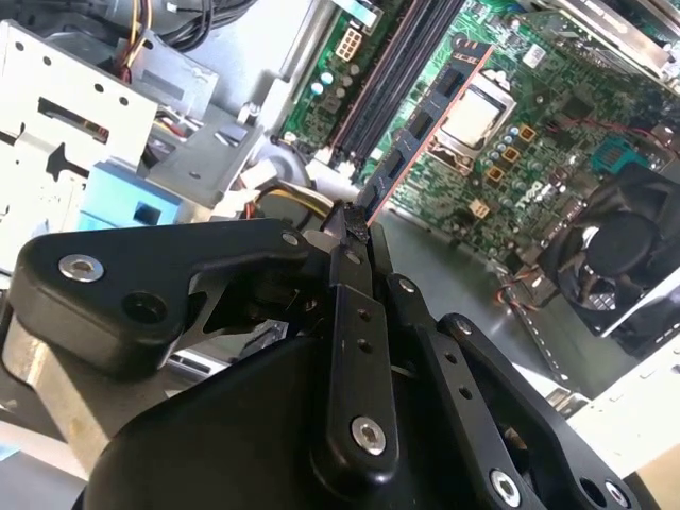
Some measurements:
Q1. depth check: the spot at [494, 189] vs the spot at [137, 153], which is farther
A1. That would be the spot at [494, 189].

Q2. depth check: the spot at [377, 20] vs the spot at [658, 321], which is farther
A2. That would be the spot at [377, 20].

Q3. depth check: the spot at [208, 360] vs the spot at [85, 395], which is farther
A3. That would be the spot at [208, 360].

